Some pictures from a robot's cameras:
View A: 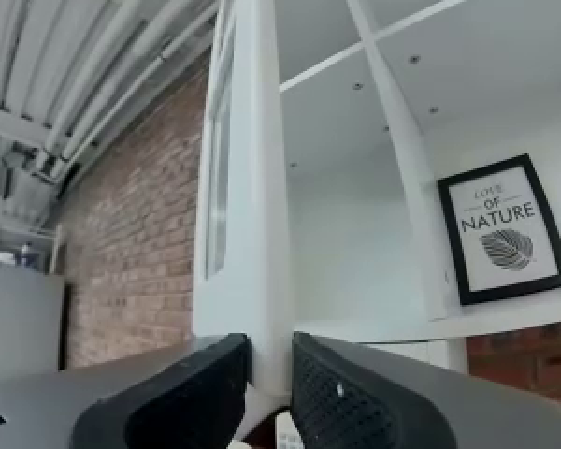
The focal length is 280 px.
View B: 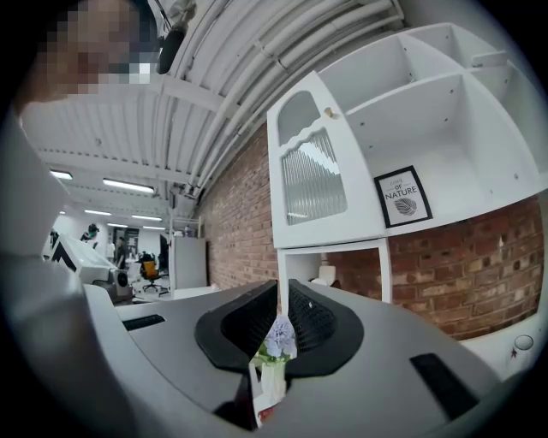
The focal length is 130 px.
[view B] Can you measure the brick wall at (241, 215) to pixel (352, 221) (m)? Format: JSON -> {"value_m": 1.154}
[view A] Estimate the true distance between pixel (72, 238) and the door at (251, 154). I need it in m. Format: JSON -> {"value_m": 2.643}
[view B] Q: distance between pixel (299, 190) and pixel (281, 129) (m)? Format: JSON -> {"value_m": 0.284}
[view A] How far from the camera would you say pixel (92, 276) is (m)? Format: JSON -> {"value_m": 1.539}
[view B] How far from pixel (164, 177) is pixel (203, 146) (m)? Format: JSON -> {"value_m": 1.629}
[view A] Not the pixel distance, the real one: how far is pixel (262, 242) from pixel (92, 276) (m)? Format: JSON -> {"value_m": 1.853}
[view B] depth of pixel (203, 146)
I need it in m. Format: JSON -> {"value_m": 1.359}
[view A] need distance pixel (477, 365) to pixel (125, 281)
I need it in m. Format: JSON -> {"value_m": 1.322}
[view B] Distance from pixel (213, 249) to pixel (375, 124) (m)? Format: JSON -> {"value_m": 2.151}
